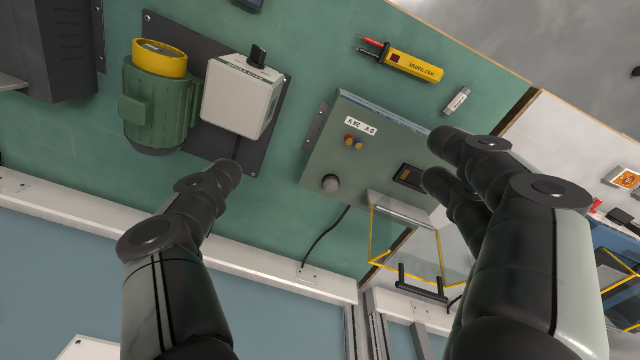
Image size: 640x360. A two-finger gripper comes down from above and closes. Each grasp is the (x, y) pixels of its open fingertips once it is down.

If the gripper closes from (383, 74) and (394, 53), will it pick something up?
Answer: No

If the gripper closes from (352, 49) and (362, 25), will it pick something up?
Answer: No

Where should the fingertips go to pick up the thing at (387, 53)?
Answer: [[391, 72], [403, 44]]

